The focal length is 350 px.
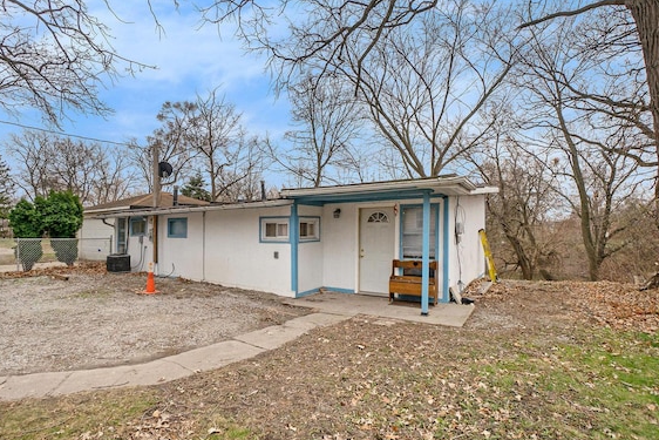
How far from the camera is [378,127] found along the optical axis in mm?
17302

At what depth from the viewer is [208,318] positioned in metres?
6.09

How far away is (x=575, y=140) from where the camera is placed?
1432 cm

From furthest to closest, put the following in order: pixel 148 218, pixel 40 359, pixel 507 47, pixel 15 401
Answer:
pixel 507 47
pixel 148 218
pixel 40 359
pixel 15 401

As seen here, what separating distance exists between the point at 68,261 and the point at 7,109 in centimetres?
827

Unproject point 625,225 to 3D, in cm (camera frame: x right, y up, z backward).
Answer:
(1163, -23, -1417)

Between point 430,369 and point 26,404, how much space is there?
3823 mm

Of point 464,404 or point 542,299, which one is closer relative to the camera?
point 464,404

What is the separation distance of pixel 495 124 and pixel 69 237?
722 inches

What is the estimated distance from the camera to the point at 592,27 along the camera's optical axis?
8.90 meters

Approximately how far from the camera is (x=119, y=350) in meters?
4.48

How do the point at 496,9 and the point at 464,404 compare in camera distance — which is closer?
the point at 464,404

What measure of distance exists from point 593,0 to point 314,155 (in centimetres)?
1329

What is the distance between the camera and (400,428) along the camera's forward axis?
2.73 meters

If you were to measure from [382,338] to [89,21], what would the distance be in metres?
6.35

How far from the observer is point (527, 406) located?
10.0 ft

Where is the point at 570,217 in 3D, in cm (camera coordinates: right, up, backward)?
(1101, 11, -1643)

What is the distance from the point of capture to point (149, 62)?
16.9 ft

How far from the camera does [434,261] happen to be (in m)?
7.28

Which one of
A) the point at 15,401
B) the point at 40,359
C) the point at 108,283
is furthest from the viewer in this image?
the point at 108,283

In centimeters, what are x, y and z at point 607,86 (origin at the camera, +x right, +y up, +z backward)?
(725, 348, -938)

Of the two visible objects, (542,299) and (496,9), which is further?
(496,9)

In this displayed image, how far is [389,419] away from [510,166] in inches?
636
